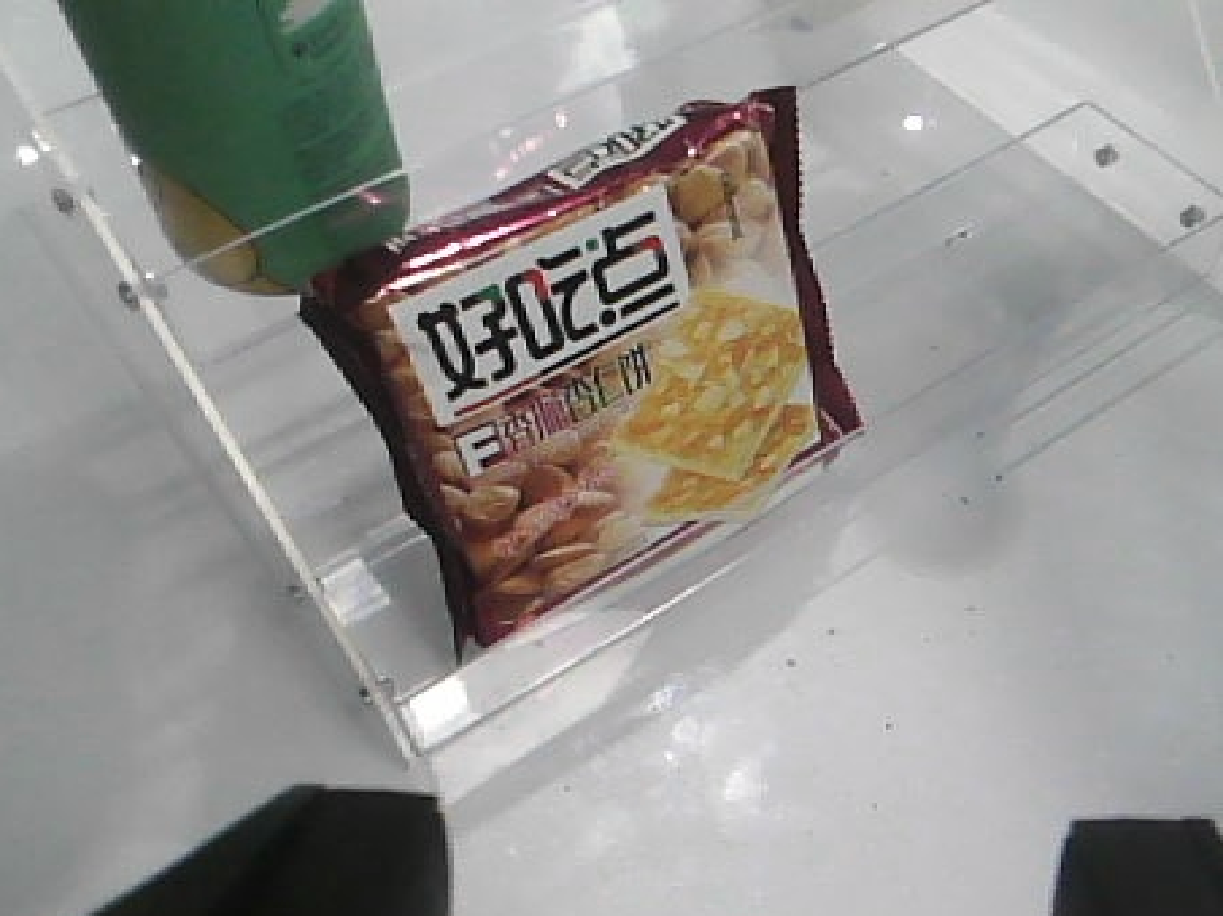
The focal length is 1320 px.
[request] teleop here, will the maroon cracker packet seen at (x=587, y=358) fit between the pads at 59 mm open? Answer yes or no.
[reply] no
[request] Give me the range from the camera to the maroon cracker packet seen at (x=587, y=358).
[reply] Depth: 351 mm.
